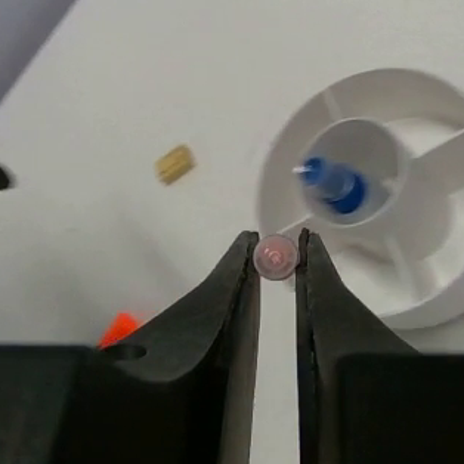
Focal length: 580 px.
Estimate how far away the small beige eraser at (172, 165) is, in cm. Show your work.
Real size ≈ 3.6 cm
Opposite edges: (159, 176), (191, 152)
Size in pixels = √((191 − 159)² + (176 − 152)²) = 40 px
Distance = focal length × real size ÷ size in pixels = 580 × 3.6 ÷ 40 = 52.2 cm
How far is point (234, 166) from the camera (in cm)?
50.3
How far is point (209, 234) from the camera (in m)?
0.492
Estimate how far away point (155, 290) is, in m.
0.502
